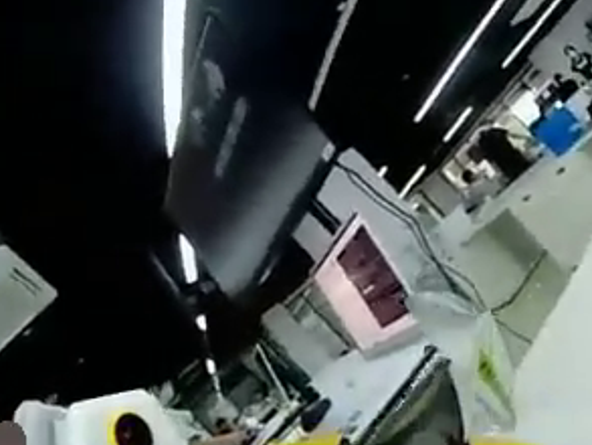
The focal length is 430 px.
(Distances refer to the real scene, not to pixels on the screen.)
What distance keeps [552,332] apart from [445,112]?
5352mm

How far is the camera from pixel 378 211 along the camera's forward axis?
0.72m

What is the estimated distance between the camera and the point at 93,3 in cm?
176.7

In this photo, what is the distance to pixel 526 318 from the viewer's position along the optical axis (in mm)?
2796

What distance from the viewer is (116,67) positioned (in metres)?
2.19

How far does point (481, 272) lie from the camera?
3.50m

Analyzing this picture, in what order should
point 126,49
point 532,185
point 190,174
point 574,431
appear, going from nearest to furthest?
point 574,431, point 190,174, point 126,49, point 532,185

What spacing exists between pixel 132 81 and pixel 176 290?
1489 millimetres

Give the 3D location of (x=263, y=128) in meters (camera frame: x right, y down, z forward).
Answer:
(-0.057, -0.153, 0.693)

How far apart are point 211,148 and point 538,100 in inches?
213.93

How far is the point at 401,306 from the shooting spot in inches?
28.37

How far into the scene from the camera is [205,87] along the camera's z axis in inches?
30.32

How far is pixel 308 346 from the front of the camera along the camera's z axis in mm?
5450

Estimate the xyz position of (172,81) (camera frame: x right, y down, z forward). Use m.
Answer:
(-0.713, -0.767, 2.228)

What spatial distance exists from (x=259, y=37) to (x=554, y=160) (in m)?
2.28

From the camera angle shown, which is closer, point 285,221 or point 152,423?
point 152,423

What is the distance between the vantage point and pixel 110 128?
8.173 feet

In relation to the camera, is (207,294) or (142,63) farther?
(142,63)

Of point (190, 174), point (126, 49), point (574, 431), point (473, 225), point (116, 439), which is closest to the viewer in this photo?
point (116, 439)

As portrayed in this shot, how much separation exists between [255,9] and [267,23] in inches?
7.71

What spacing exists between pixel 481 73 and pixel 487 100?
14.99 inches

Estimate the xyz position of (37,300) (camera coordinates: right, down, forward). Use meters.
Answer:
(-1.897, 0.495, 2.630)
